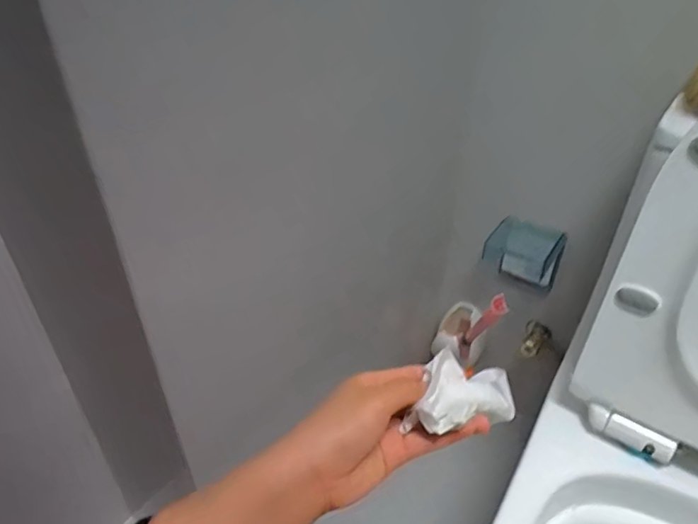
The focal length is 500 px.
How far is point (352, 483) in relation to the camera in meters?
0.314

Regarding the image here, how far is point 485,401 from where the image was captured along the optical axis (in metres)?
0.355

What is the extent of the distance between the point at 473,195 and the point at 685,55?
30.4 centimetres

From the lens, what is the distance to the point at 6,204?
534 mm

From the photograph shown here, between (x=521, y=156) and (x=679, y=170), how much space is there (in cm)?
19.1

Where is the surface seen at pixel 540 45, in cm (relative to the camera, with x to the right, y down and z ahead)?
(19.6, -22.1, 50.9)

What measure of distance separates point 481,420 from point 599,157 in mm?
495

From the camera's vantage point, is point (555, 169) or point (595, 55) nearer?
point (595, 55)

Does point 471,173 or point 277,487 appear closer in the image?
point 277,487

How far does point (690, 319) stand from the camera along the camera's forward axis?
494 mm

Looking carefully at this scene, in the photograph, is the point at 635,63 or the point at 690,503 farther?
the point at 635,63

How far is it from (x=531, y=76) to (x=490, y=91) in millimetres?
61

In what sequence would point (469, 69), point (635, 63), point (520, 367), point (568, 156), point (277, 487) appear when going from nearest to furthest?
point (277, 487) → point (469, 69) → point (635, 63) → point (568, 156) → point (520, 367)

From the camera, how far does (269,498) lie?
28.6cm

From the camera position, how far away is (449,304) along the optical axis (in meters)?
0.972

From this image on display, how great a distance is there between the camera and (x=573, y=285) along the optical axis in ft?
2.828

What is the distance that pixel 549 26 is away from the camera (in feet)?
1.637

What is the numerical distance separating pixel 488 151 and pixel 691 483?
424mm

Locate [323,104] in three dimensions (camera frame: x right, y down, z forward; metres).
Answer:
(-0.019, -0.113, 0.358)

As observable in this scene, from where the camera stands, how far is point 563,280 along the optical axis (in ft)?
2.827

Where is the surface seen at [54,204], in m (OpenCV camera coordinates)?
(-0.301, -0.058, 0.509)

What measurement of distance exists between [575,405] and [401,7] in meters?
0.505

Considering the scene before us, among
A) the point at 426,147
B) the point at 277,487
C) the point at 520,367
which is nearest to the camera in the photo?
the point at 277,487
